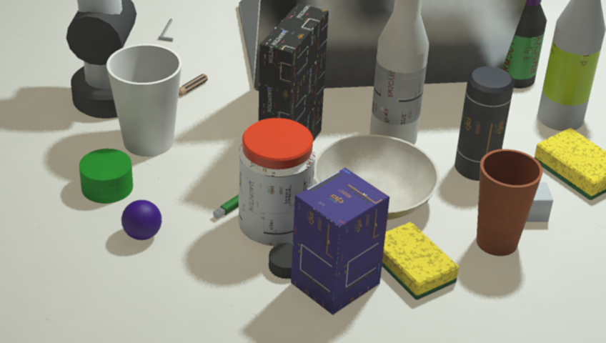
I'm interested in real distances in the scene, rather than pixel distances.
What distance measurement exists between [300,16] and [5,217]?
0.40m

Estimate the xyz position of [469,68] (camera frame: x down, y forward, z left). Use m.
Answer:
(-0.136, 1.491, -0.222)

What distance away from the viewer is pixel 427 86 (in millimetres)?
1503

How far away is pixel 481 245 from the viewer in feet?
4.09

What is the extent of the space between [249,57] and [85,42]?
0.25m

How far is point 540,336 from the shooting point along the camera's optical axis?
1.15 metres

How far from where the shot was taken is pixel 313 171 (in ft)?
3.96

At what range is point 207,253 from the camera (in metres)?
1.23

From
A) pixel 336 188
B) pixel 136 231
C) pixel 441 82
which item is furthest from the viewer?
pixel 441 82

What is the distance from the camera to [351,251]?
44.25 inches

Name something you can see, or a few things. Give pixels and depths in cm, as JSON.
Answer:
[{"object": "box", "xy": [339, 239], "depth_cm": 109.6}, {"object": "jar", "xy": [273, 178], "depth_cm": 117.5}]

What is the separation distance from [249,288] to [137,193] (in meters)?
0.20

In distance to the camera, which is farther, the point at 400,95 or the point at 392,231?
the point at 400,95

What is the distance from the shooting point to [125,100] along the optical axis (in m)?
1.30

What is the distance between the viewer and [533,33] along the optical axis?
4.779 ft

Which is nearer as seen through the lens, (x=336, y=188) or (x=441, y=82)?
(x=336, y=188)

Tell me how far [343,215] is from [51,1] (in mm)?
737

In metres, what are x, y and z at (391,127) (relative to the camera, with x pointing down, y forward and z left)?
(-0.054, 1.366, -0.107)
